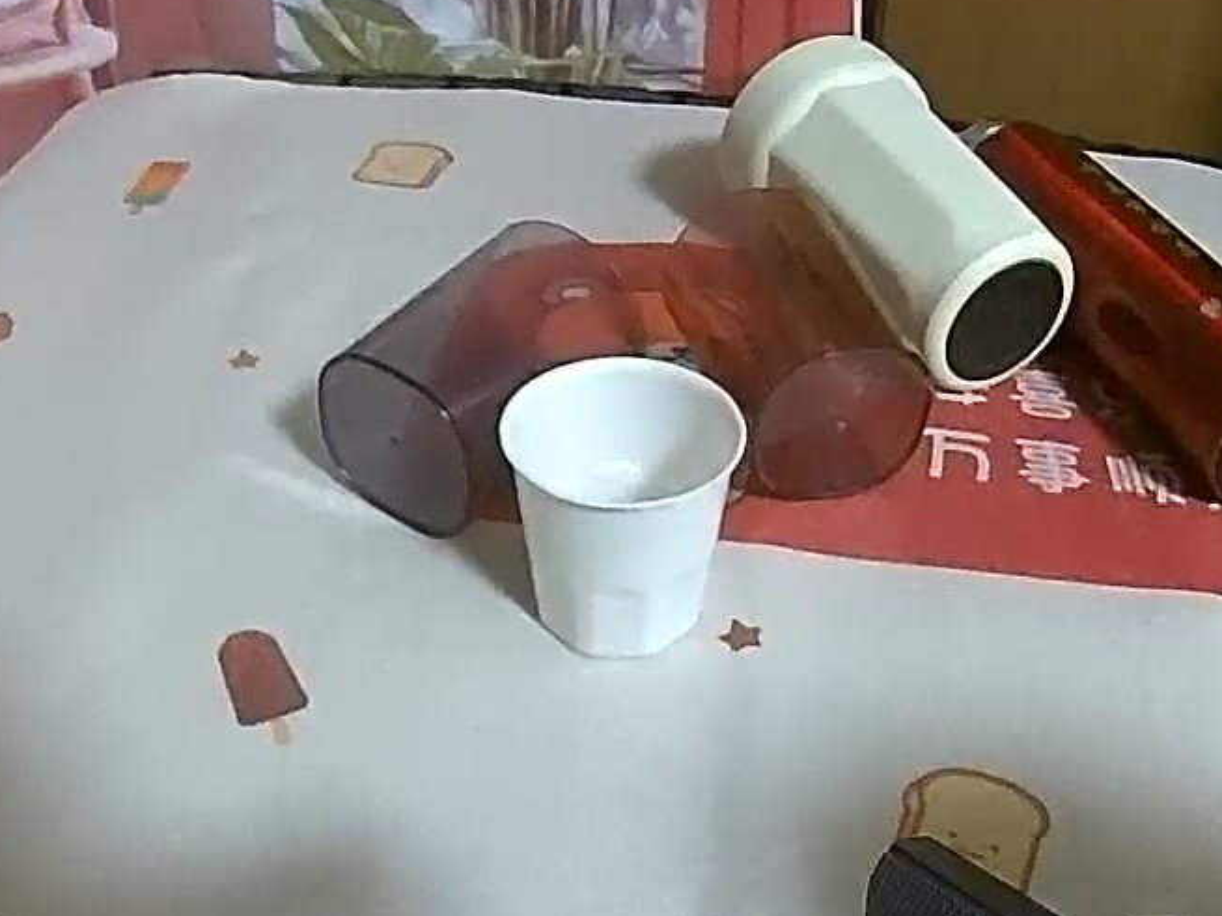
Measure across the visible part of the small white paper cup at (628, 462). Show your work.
Physical size ≈ 8.5 cm
Opposite edges: (605, 357), (668, 645)
Apparent size = √((668 - 605)² + (645 - 357)²) = 295 px
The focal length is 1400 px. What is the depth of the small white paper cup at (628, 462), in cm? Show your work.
Depth = focal length · physical size / apparent size = 1400 · 8.5 / 295 = 40.3 cm
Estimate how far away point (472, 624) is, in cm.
41.7
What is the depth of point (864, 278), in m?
0.489
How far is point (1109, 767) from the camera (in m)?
0.360
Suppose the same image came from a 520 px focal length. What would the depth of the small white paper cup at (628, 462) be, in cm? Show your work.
Depth = focal length · physical size / apparent size = 520 · 8.5 / 295 = 15.0 cm
